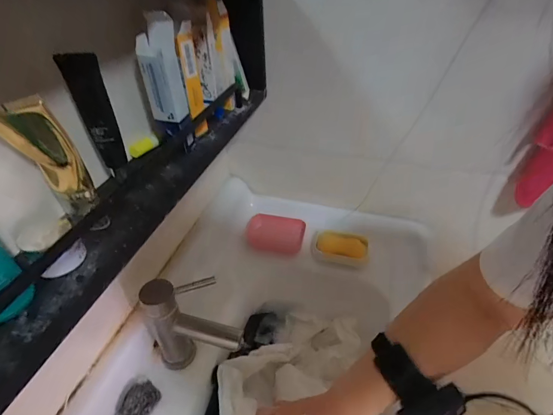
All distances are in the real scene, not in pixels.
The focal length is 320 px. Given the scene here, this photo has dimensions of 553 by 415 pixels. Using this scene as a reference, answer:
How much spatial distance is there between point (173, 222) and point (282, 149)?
28.5 cm

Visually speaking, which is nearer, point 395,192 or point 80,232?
point 80,232

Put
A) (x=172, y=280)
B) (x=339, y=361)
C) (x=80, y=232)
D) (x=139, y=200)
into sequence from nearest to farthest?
(x=80, y=232) → (x=139, y=200) → (x=339, y=361) → (x=172, y=280)

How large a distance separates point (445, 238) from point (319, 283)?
0.915 ft

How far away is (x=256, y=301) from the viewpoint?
67.1 centimetres

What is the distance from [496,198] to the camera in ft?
2.104

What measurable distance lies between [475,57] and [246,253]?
21.25 inches

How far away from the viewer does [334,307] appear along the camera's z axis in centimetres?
65.4

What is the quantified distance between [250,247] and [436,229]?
40.2 cm

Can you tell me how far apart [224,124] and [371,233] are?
1.327 ft

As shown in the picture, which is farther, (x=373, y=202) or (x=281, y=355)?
(x=373, y=202)

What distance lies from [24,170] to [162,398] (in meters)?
0.377

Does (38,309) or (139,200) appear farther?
(139,200)

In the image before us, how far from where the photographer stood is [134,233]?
1.086 ft

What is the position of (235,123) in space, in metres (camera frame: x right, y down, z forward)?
(-0.069, -0.141, 0.538)

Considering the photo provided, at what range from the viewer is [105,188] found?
0.388 m

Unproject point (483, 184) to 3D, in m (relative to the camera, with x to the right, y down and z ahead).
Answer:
(0.408, -0.045, 0.636)

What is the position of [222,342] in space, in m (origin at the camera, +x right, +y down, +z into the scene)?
(-0.075, 0.188, 0.448)

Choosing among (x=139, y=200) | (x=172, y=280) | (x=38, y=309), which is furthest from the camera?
(x=172, y=280)

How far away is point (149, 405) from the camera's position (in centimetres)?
47.0

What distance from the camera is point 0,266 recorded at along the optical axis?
244 mm

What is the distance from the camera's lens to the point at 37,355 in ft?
0.780

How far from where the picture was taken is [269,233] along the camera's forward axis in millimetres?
772
